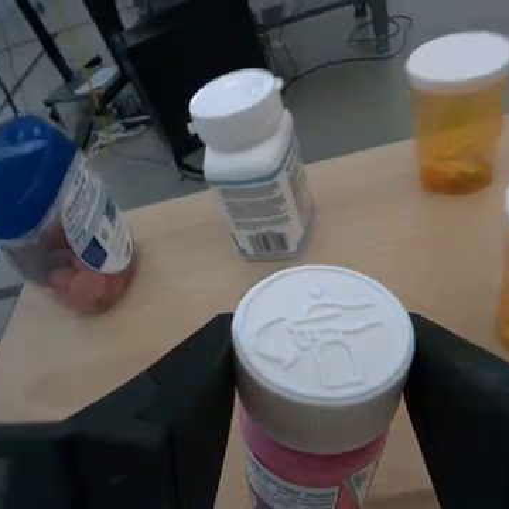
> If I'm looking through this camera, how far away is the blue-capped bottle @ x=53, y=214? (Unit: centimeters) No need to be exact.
~20cm
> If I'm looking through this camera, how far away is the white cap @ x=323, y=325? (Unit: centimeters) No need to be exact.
~9cm
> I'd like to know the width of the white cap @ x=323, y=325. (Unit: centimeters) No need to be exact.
~3cm
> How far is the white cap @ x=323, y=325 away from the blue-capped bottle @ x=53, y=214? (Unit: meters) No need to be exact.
~0.16m
